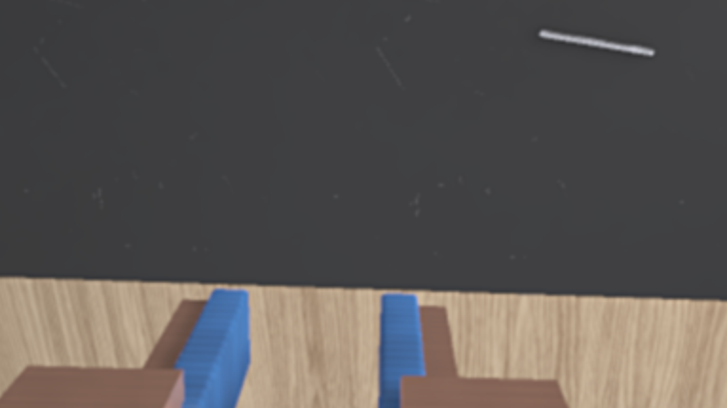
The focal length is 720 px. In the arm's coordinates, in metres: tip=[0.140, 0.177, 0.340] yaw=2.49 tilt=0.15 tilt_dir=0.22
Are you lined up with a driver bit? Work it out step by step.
Driver bit: at (595, 42)
Going straight down, the gripper lands at: (418, 6)
Error right in the image ≈ 0.095 m
Error up in the image ≈ -0.013 m
Image right, in the arm's axes = (cos(yaw), sin(yaw)) = (cos(2.49), sin(2.49)) = (-0.795, 0.606)
Image up, in the arm's axes = (-sin(yaw), cos(yaw)) = (-0.606, -0.795)
Move = error right × image right + error up × image up = 0.095 × (-0.795, 0.606) + (-0.013) × (-0.606, -0.795) = (-0.068, 0.068) m
Goal = tip + move = (0.140, 0.177) + (-0.068, 0.068) = (0.072, 0.245) m
Length of the move = √((-0.068)² + 0.068²) = 0.096 m
Lined up (within 0.02 m)? 0.096 ≥ 0.02, so no
